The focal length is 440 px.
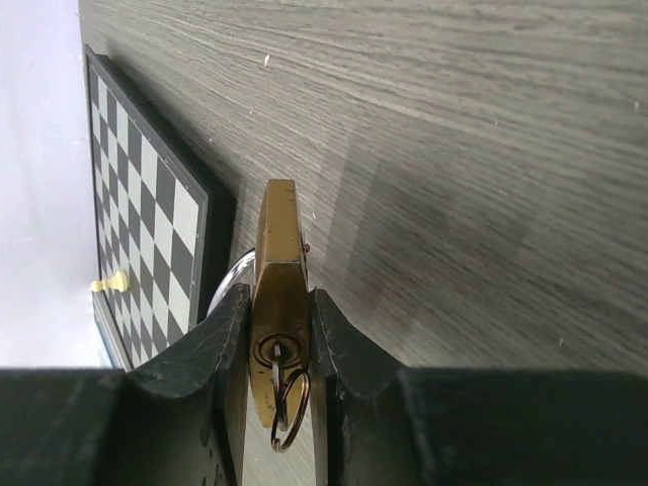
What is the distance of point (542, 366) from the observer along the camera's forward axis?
12.0 cm

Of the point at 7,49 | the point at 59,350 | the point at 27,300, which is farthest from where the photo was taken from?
the point at 59,350

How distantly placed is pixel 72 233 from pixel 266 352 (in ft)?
2.33

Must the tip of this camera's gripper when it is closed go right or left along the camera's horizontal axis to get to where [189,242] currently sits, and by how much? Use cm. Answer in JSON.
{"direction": "left", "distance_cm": 6.7}

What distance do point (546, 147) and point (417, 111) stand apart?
4.2 centimetres

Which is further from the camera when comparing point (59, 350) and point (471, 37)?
point (59, 350)

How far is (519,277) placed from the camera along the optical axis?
12.1 centimetres

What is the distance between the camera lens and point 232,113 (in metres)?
0.24

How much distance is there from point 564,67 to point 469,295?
0.212 ft

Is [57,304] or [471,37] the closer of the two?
[471,37]

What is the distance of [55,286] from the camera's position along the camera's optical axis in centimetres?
73.6

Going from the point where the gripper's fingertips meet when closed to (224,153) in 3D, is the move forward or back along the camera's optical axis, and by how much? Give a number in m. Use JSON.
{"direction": "forward", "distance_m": 0.103}

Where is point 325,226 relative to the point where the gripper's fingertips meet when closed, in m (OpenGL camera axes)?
(0.015, 0.024, -0.037)

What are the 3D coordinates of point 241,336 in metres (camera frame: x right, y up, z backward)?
(-0.022, -0.024, -0.113)

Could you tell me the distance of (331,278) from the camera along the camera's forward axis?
0.19 meters

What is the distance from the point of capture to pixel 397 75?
0.14 meters

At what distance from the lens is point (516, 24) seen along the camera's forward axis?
0.363 feet

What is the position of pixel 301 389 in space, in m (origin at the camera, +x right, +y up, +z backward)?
(-0.007, -0.044, -0.132)

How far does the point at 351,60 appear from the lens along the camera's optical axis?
158 mm

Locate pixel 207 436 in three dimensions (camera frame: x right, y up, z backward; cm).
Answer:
(-2.0, -3.2, -7.2)

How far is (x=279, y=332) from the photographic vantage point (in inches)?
4.98

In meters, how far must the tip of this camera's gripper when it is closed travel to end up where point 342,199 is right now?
0.05

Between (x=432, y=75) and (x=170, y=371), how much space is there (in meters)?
0.11

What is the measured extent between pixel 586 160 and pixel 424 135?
4.7 cm

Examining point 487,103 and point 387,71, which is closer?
point 487,103

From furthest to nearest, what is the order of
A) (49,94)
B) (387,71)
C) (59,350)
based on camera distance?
(59,350) → (49,94) → (387,71)

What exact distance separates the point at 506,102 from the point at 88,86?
1.467ft
